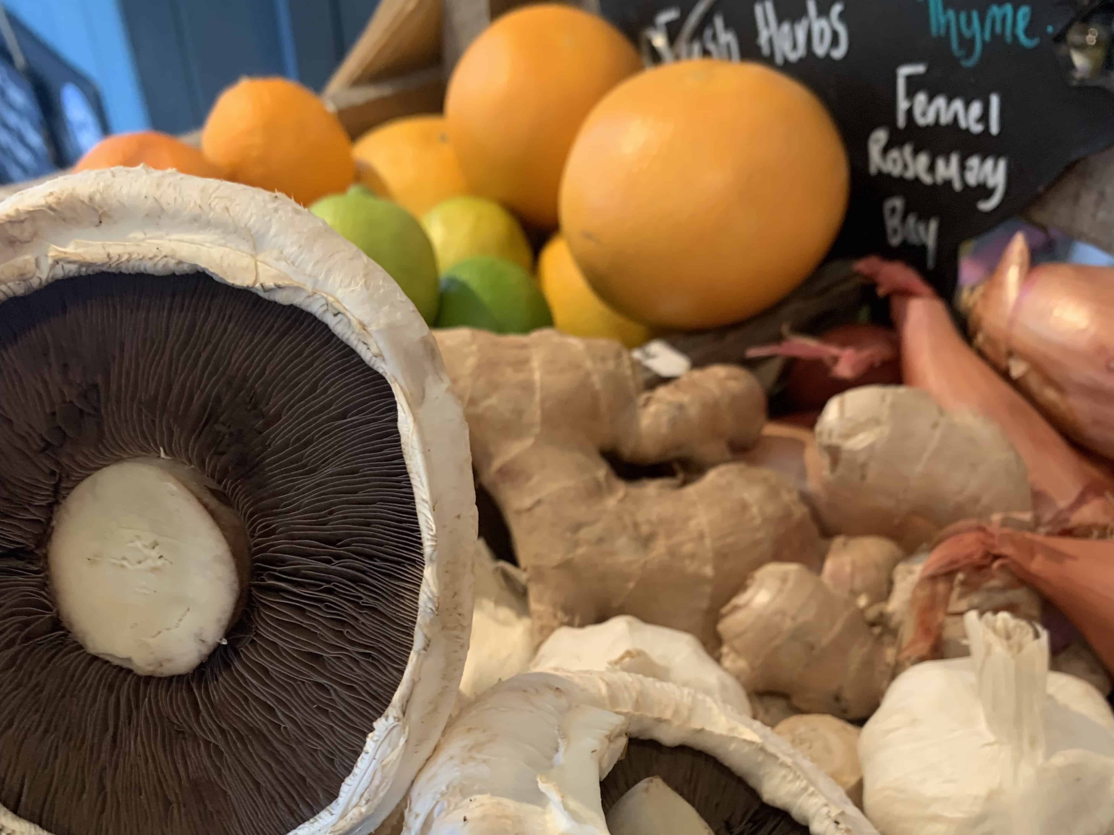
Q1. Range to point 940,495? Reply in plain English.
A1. About 301 mm from the camera.

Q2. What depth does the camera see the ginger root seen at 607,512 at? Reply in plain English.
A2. Depth: 296 mm.

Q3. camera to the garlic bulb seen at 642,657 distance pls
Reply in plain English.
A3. 263 mm.

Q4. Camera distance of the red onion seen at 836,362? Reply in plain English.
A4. 360 mm or so.

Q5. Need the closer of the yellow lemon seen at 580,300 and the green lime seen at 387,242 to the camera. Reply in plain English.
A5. The green lime is nearer the lens.

